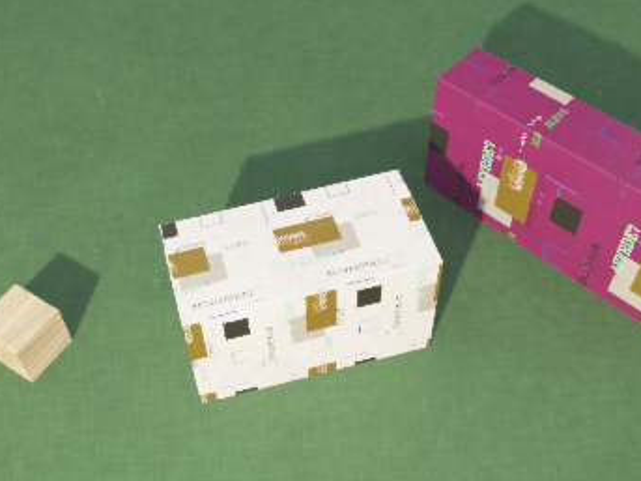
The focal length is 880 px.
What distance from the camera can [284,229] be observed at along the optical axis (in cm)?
45.4

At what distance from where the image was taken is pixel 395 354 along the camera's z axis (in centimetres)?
50.0

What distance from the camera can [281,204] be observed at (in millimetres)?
465

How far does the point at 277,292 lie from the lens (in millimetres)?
429

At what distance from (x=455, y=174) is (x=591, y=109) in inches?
3.62

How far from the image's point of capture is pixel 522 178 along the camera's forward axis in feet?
1.674

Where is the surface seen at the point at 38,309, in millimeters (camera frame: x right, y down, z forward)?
(-159, 39, 480)

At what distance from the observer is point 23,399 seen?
0.483m

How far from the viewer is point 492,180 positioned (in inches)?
20.85

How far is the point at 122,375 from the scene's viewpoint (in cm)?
49.2

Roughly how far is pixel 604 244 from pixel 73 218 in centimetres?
32.5

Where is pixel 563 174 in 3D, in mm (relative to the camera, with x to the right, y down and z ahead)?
(129, -34, 485)

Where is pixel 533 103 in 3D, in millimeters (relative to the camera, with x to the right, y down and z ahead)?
(115, -74, 496)

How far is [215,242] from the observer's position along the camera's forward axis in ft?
1.475

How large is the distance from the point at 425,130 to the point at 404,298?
0.620 feet
